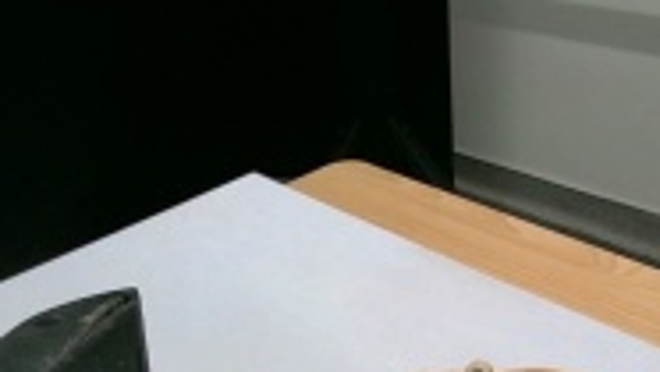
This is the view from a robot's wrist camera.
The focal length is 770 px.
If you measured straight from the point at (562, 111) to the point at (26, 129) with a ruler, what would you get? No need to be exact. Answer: Around 1.03 m
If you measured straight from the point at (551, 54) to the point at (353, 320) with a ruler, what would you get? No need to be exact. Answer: Around 1.29 m
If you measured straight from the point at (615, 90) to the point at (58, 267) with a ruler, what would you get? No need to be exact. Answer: Around 1.24 m
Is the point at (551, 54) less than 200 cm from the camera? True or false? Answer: True
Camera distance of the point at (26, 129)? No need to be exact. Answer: Around 1.35 m
